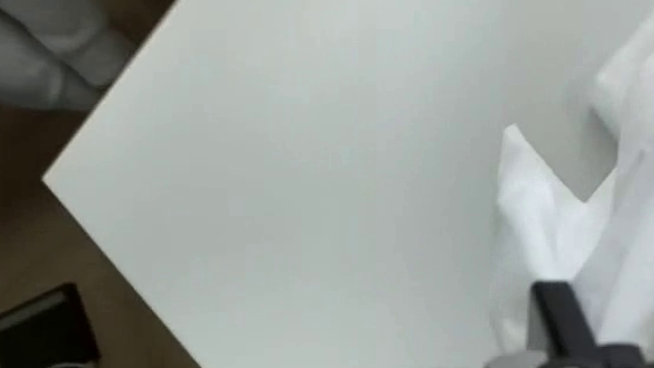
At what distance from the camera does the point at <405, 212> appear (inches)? 18.5
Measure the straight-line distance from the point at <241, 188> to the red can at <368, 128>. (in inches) not in the image
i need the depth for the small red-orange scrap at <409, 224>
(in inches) not in the image
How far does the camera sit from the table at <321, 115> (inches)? 19.4
